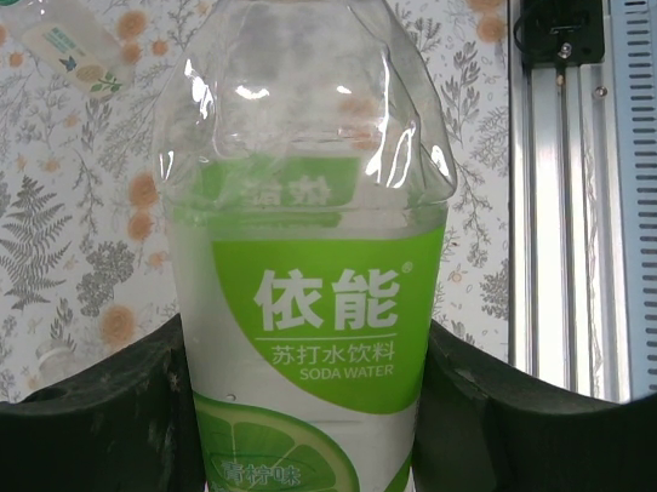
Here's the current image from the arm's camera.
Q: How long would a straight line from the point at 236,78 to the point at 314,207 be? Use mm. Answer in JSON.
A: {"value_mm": 28}
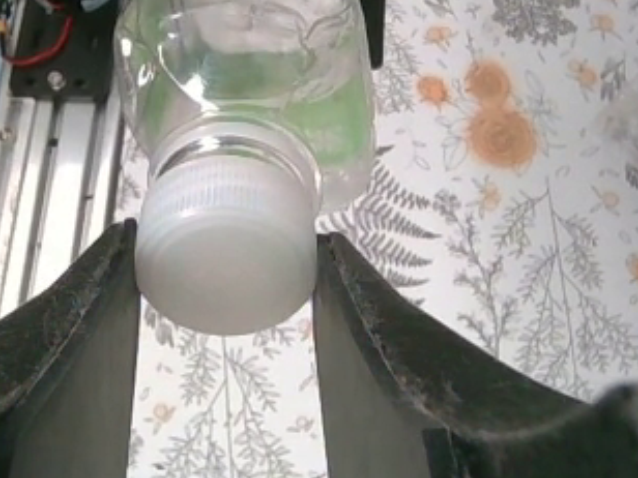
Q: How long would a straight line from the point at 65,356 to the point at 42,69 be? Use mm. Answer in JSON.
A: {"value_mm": 504}
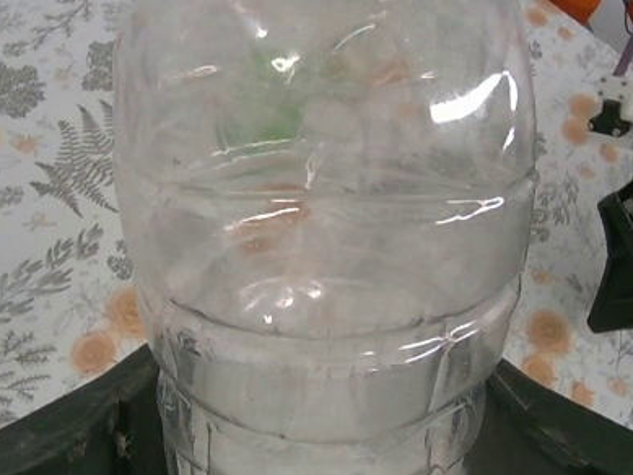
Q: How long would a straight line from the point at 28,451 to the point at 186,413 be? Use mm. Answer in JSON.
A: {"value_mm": 37}
